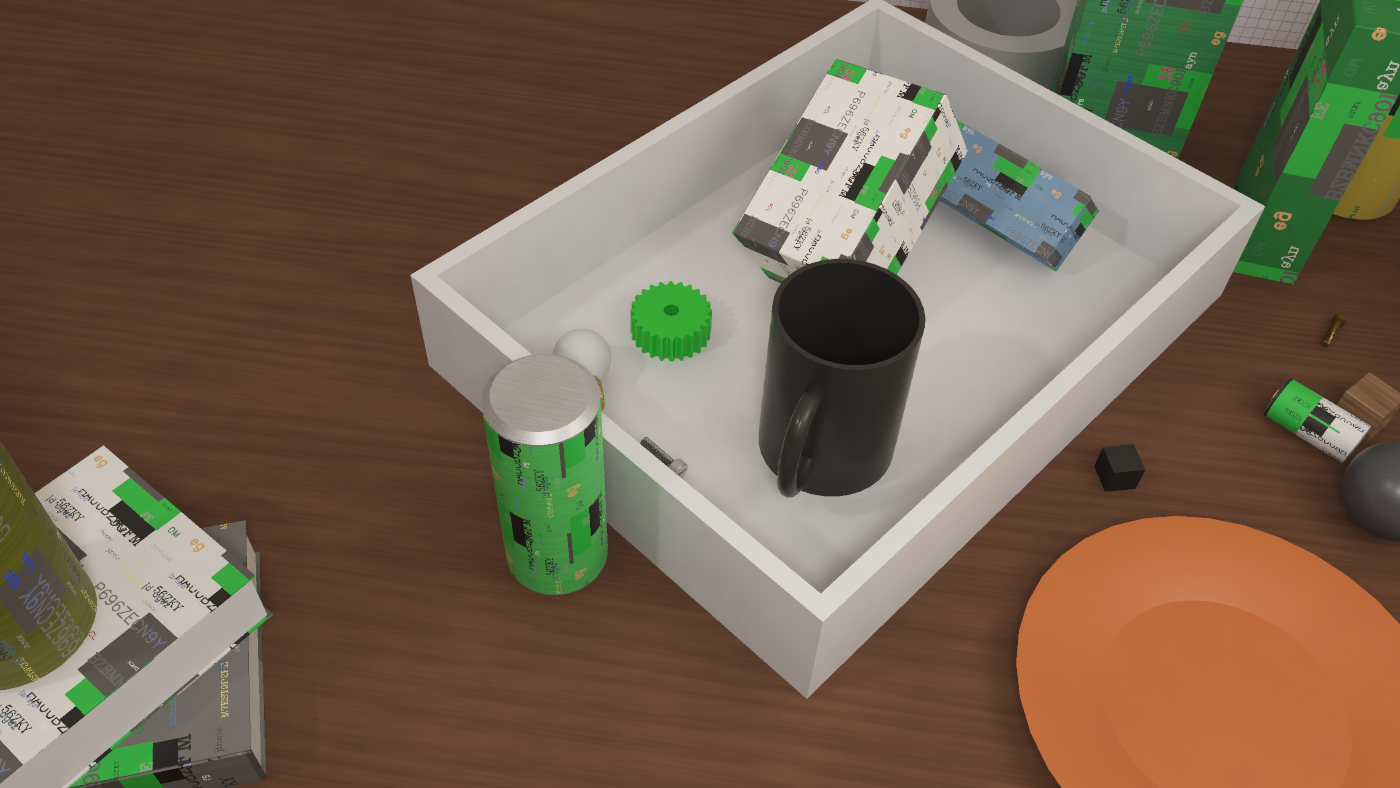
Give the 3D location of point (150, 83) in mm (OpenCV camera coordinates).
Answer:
(-399, -225, 907)

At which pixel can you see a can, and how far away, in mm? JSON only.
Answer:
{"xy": [548, 471], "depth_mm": 558}

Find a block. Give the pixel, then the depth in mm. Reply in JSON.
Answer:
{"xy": [1119, 467], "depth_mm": 686}

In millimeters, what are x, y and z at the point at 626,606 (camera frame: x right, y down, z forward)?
(-38, 109, 641)

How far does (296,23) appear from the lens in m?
0.960

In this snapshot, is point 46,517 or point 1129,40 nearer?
point 46,517

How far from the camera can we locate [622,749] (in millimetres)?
592

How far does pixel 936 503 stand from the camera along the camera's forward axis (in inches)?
23.50

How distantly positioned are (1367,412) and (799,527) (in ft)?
1.101

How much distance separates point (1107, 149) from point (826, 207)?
204 mm

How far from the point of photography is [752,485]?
689mm

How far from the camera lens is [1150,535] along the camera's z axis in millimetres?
662

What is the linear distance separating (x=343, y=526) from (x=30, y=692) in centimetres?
17.5

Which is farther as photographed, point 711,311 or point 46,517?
point 711,311

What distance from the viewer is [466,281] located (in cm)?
70.6

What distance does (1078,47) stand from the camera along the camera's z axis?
32.33 inches

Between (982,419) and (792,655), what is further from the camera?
(982,419)

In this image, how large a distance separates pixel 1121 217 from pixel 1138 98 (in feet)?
0.298

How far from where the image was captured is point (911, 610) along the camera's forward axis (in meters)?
0.645
